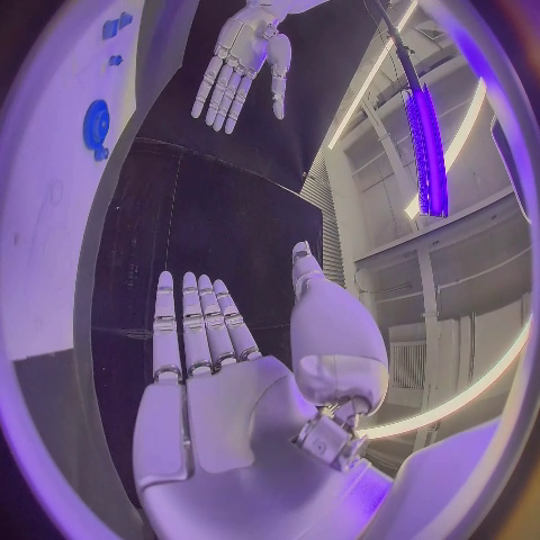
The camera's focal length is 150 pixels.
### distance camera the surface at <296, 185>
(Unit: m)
1.15 metres from the camera.

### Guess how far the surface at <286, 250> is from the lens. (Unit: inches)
About 40 inches.

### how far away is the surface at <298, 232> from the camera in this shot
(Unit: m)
Around 1.12 metres.

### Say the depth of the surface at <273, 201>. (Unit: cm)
103 centimetres from the camera.

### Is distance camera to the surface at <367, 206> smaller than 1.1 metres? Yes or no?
no

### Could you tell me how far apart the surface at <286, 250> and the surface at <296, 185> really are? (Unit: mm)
My estimate is 473 millimetres.

